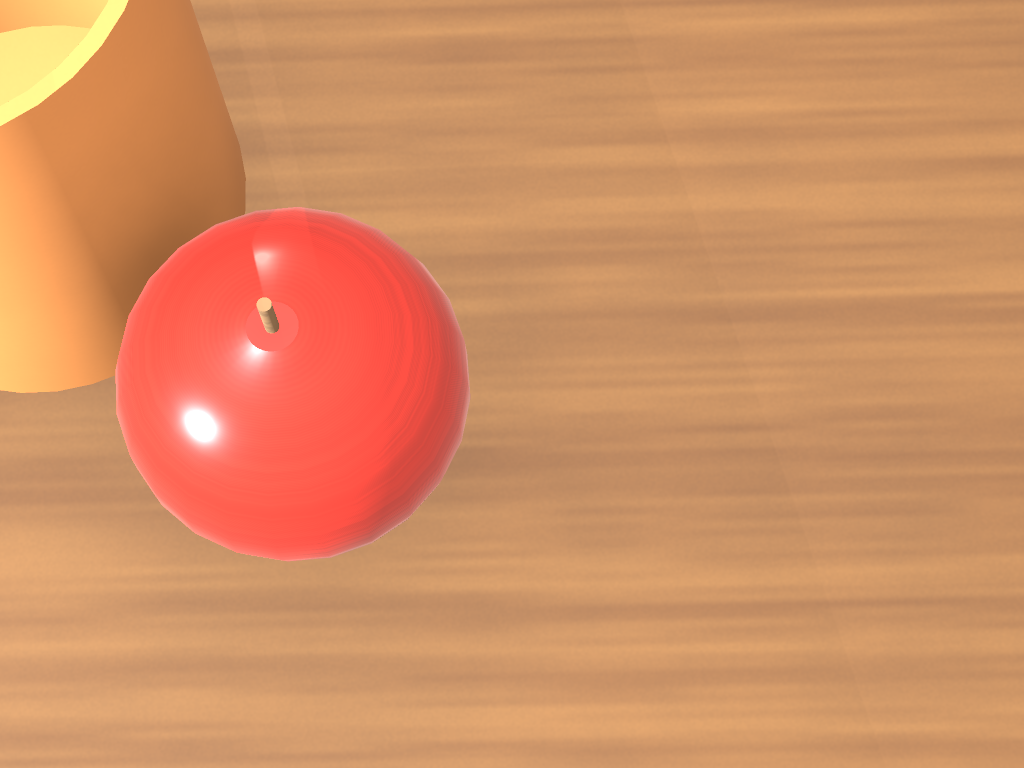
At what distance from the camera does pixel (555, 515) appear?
It's about 0.537 metres away.

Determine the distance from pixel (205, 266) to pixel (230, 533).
The distance is about 0.046 metres.

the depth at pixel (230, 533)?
0.502 metres from the camera.

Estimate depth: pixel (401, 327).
Roughly 0.496 metres.

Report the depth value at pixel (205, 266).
Depth: 0.499 metres.

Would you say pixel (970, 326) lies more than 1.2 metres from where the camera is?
no

